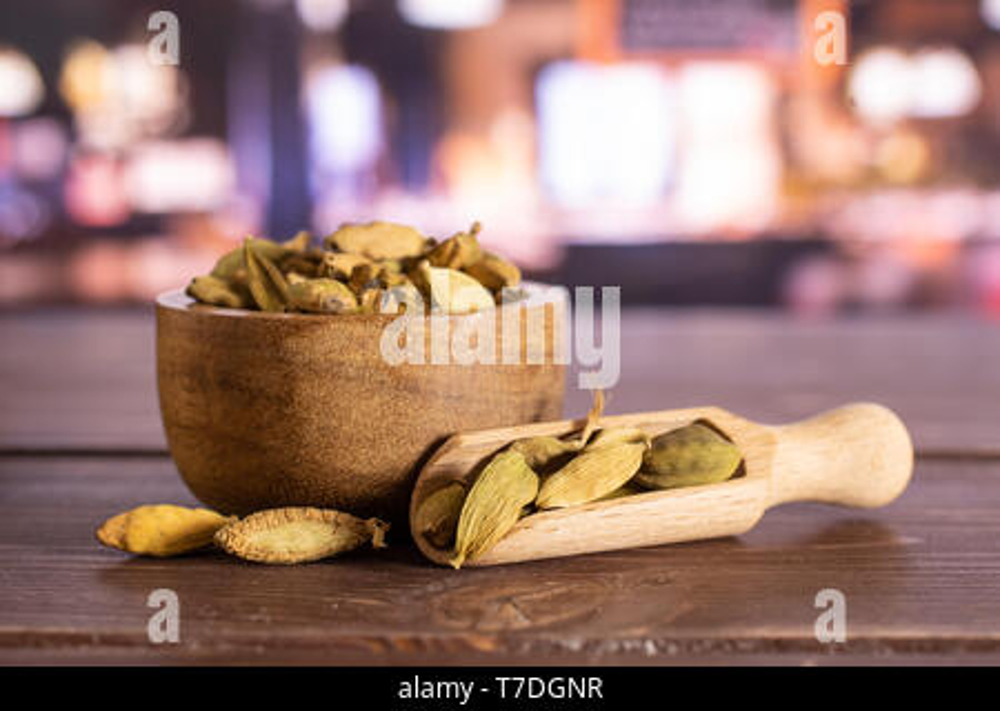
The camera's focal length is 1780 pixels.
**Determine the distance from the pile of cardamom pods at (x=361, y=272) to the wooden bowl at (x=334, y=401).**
2.0 centimeters

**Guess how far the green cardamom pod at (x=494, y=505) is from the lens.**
23.6 centimeters

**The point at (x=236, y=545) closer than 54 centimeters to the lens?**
yep

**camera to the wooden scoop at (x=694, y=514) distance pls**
24.8 centimeters

